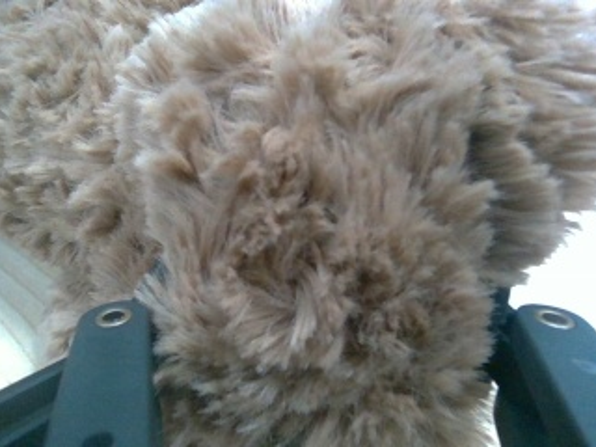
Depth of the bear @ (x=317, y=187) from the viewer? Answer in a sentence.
The distance from the camera to the bear @ (x=317, y=187) is 66 millimetres.
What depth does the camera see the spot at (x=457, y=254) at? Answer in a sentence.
From the look of it, the spot at (x=457, y=254) is 68 millimetres from the camera.
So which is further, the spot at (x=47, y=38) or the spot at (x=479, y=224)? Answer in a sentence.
Comparing the spot at (x=479, y=224) and the spot at (x=47, y=38), the more distant object is the spot at (x=47, y=38).
